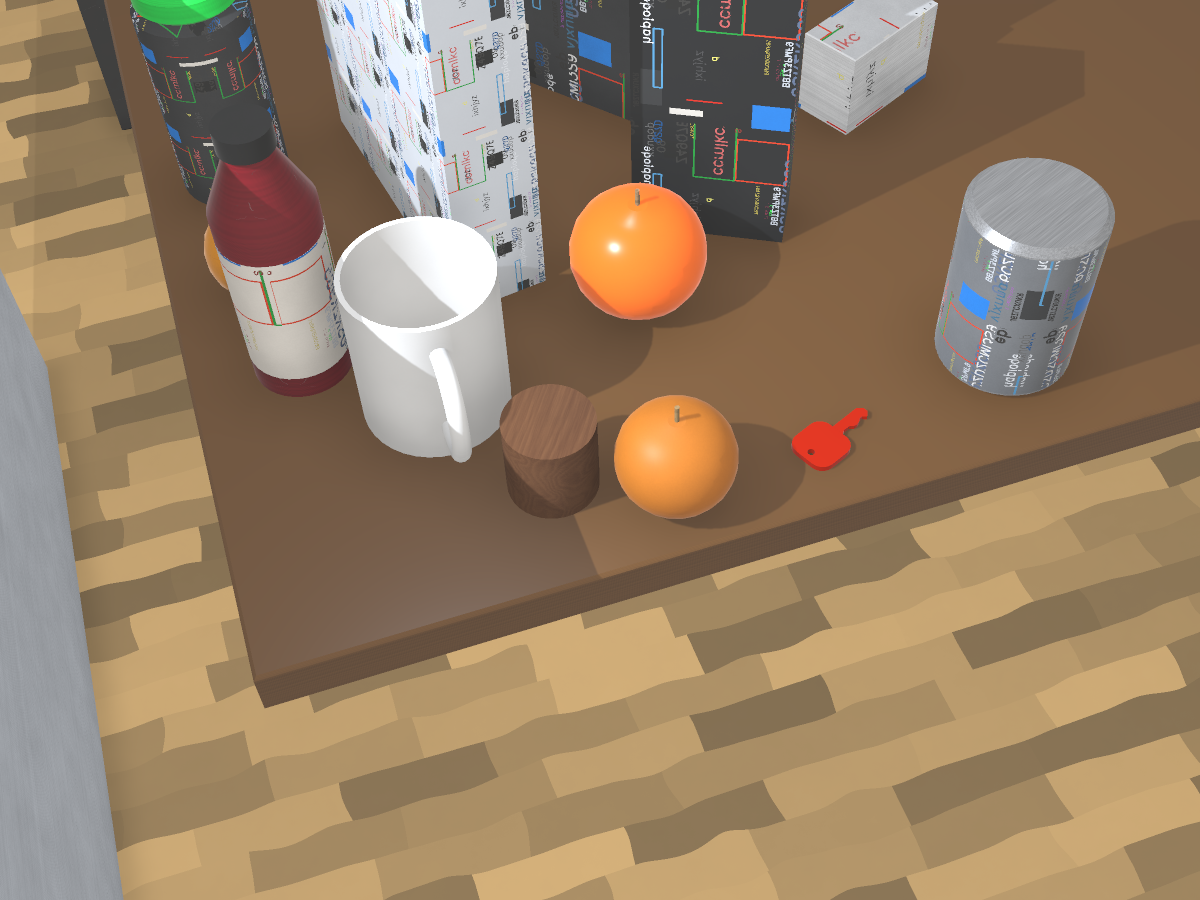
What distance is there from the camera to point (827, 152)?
94.5cm

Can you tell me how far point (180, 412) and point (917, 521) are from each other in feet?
3.177

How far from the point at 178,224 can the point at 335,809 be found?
0.899m

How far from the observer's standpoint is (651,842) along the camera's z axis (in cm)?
161.3

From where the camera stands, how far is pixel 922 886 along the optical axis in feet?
5.167

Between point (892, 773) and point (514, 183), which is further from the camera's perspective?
point (892, 773)

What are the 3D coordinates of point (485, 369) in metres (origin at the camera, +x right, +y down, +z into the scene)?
(-0.059, -0.041, 0.772)

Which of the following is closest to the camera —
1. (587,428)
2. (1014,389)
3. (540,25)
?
(587,428)

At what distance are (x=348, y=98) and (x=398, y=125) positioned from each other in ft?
0.352

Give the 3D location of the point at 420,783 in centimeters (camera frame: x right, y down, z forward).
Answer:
(-19.8, 36.7, 166.3)

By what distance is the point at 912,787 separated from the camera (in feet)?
5.394

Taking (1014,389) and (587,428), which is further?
(1014,389)

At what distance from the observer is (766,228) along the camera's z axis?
889 mm

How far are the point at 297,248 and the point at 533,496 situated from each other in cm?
17.1

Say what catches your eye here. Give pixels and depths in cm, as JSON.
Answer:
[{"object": "mug", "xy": [428, 360], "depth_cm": 74.4}, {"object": "cylinder", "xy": [550, 450], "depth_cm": 74.1}]

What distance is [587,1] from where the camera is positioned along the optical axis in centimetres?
91.6

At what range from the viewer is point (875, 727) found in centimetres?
169.0

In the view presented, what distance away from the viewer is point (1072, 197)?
75.5cm
